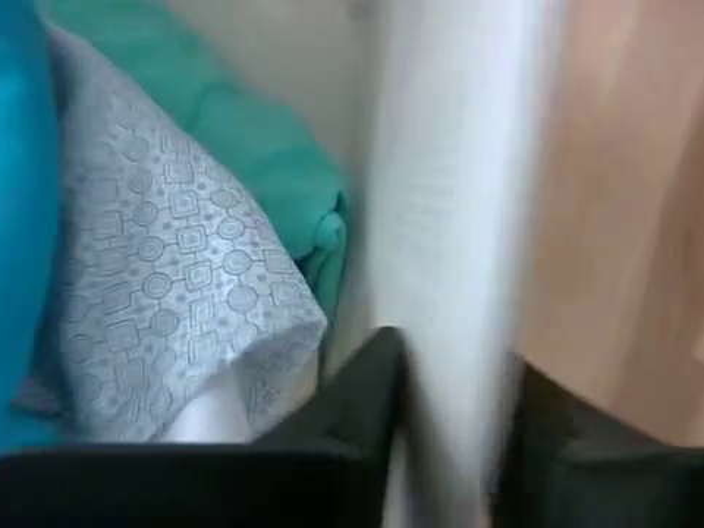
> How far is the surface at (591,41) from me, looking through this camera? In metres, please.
about 0.228 metres
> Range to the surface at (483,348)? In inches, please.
about 2.6 inches
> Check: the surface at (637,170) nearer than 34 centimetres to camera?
yes
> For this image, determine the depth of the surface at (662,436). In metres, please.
about 0.246 metres
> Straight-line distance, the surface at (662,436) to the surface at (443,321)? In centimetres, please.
about 24.4 centimetres
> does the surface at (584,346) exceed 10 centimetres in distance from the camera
yes
